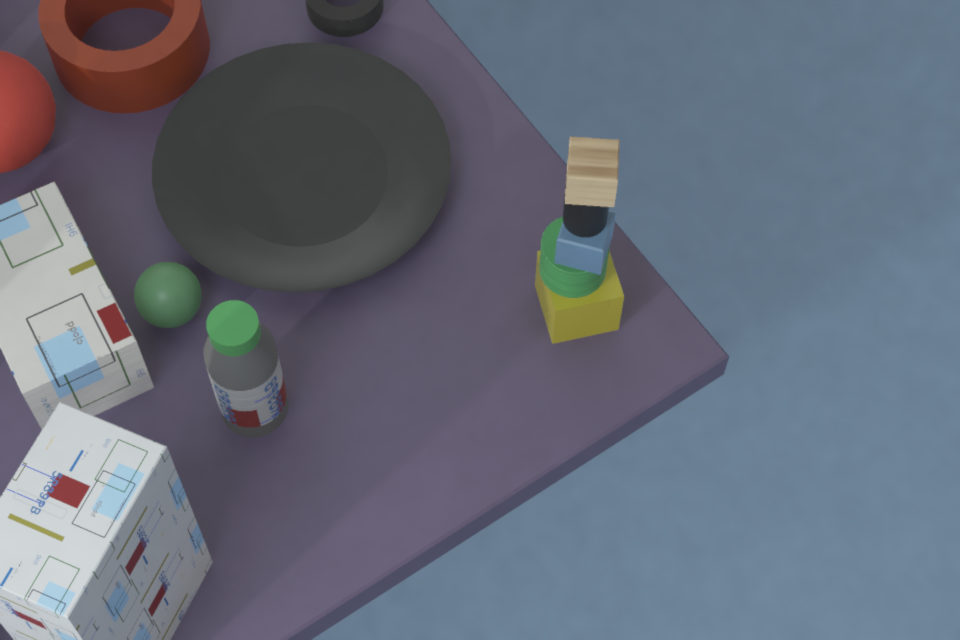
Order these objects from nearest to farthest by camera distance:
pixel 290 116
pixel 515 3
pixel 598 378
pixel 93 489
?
pixel 93 489, pixel 598 378, pixel 290 116, pixel 515 3

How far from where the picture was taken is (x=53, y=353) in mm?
987

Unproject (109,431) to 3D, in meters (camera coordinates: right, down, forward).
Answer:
(-0.191, 0.057, 0.845)

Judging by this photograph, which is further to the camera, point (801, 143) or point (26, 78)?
point (801, 143)

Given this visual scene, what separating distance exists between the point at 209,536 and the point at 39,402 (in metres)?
0.131

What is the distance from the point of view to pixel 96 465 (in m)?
0.836

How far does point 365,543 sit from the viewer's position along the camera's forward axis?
1001 mm

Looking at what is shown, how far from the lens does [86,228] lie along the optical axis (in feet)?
3.628

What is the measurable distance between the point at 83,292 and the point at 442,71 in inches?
12.39

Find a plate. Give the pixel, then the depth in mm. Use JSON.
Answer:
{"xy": [301, 167], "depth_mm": 1125}

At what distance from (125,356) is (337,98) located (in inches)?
10.21

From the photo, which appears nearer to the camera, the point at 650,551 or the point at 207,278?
the point at 207,278

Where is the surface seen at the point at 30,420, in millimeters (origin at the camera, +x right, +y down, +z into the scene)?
(-284, 64, 1038)

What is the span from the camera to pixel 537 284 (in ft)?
3.528

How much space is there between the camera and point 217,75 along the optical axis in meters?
1.144

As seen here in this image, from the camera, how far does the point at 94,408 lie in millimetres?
1032

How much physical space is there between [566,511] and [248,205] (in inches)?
30.04

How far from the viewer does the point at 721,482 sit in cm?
179.0
